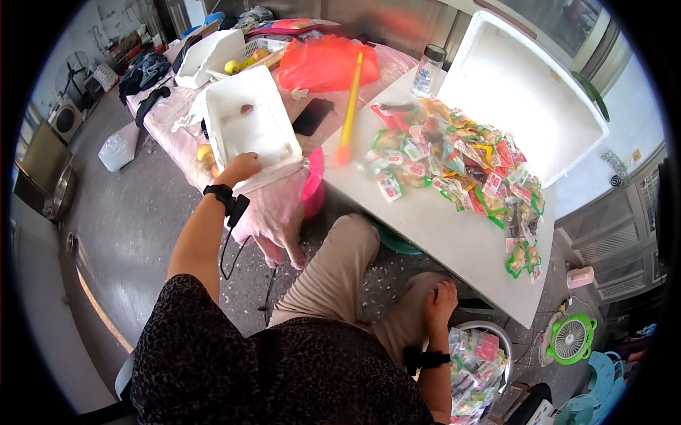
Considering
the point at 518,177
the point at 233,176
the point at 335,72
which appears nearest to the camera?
the point at 233,176

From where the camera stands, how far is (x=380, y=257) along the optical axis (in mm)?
926

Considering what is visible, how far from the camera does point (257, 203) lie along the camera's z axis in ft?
1.686

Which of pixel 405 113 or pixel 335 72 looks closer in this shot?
pixel 405 113

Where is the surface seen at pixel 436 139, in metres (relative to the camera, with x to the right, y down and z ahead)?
(0.254, -0.199, 0.520)

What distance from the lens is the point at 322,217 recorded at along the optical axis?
880 mm

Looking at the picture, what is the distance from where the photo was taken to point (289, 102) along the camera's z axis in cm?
68.1

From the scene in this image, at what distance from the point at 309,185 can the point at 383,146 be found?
210mm

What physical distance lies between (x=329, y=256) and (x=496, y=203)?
1.542 ft

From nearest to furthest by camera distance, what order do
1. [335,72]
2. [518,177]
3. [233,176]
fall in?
[233,176] < [518,177] < [335,72]

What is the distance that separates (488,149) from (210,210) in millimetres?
722

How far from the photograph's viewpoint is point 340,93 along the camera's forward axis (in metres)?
0.682

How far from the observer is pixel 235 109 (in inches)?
24.04

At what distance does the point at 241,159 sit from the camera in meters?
0.446

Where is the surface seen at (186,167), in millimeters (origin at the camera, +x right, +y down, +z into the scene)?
(-513, -150, 572)

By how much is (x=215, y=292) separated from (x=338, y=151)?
16.26 inches

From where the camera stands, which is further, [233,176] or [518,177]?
[518,177]

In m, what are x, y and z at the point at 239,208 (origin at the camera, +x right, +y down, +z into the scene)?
(-0.214, -0.009, 0.421)

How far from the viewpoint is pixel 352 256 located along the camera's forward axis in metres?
0.477

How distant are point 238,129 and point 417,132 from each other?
1.692ft

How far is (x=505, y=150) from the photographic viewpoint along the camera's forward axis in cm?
52.7

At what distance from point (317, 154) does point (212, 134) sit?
29.4cm

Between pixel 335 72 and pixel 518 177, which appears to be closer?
pixel 518 177
